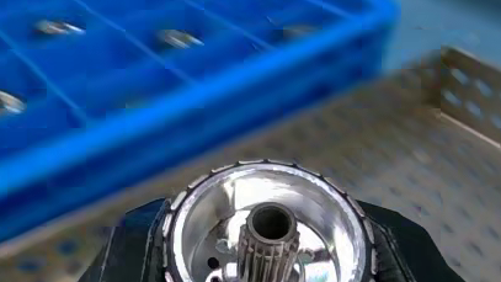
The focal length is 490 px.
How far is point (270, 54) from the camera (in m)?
0.22
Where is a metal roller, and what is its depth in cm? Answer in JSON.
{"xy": [266, 269], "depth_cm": 7.3}
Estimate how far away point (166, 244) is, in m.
0.08
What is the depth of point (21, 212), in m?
0.17
